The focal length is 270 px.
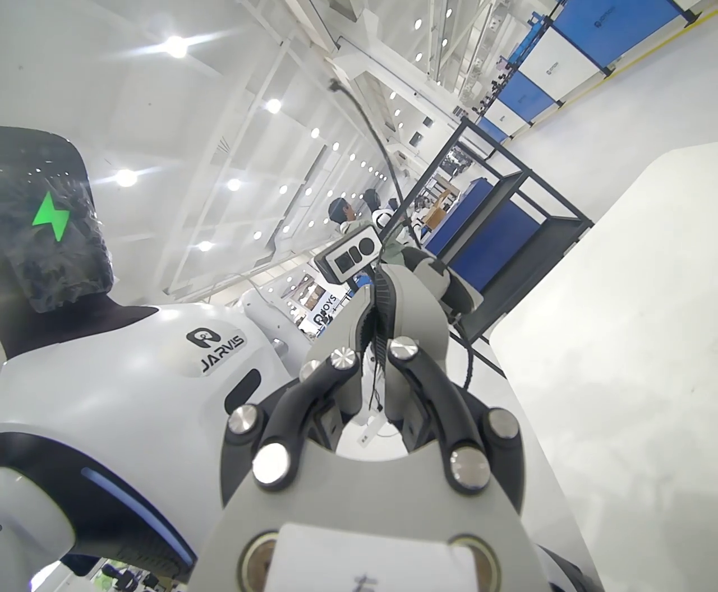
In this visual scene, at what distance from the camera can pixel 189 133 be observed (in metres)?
3.470

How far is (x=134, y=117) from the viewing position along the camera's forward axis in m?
2.833

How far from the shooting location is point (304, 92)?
4475mm

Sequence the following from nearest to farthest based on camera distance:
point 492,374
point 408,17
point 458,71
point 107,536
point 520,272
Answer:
1. point 107,536
2. point 520,272
3. point 492,374
4. point 408,17
5. point 458,71

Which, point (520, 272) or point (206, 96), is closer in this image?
point (520, 272)

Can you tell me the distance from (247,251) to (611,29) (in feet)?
22.422

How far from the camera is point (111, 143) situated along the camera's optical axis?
280.4 cm

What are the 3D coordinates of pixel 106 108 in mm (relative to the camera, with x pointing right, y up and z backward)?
(-2867, 1939, -2564)

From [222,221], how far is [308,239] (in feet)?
8.429

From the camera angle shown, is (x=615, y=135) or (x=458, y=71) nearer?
(x=615, y=135)

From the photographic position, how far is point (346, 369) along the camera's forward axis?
8.2cm

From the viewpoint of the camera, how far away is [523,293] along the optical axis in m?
1.309

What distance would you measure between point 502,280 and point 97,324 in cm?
162.1

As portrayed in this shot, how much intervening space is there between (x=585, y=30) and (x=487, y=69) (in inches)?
109.98

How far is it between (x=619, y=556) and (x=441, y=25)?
6779 mm

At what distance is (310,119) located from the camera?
5003 mm

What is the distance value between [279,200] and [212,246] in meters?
1.751

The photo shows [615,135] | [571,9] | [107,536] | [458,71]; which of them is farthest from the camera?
[458,71]

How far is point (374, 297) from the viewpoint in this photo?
12.0 centimetres

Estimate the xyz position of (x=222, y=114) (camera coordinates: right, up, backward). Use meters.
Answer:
(-2.106, 2.479, -3.638)

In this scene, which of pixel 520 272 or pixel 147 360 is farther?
pixel 520 272

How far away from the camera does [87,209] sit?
0.990ft

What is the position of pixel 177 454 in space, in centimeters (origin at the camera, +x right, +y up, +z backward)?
(-18.1, -15.7, -23.5)
